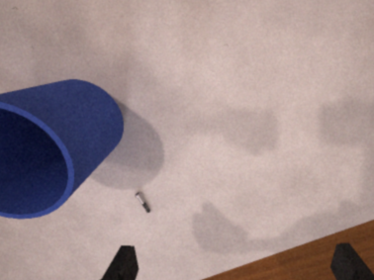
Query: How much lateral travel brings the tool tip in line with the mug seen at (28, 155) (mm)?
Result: Left 143 mm
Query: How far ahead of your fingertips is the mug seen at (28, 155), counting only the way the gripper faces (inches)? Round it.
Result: 2 in
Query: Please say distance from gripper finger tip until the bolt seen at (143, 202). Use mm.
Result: 120 mm
